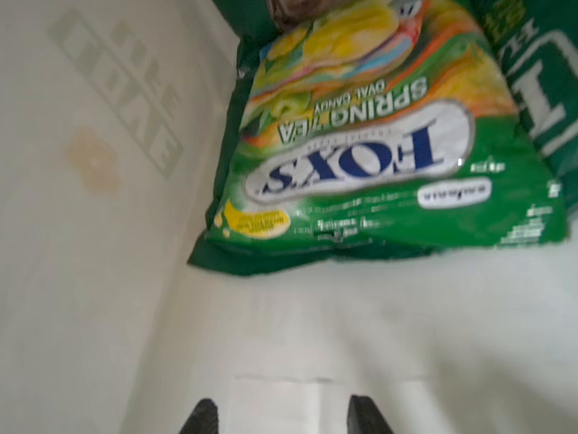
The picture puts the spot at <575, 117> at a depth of 4.7 inches.
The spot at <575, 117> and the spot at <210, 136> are 6.8 inches apart.
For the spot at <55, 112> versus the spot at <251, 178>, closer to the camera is the spot at <55, 112>.
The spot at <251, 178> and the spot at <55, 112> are 3.2 inches apart.
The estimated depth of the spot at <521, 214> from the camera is 4.8 inches.
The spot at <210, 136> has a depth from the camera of 8.7 inches.
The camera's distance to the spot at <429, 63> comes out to 6.2 inches.
